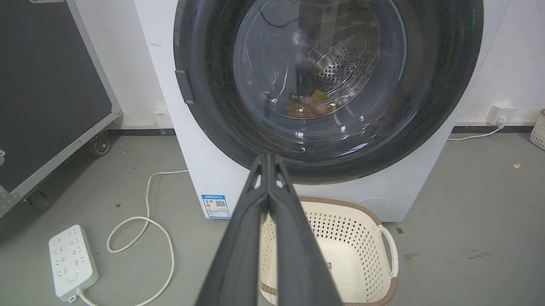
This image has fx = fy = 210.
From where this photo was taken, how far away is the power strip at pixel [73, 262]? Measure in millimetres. 571
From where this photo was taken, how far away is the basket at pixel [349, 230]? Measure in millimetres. 572
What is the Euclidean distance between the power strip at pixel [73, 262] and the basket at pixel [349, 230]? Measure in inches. 31.4
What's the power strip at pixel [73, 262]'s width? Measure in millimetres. 119
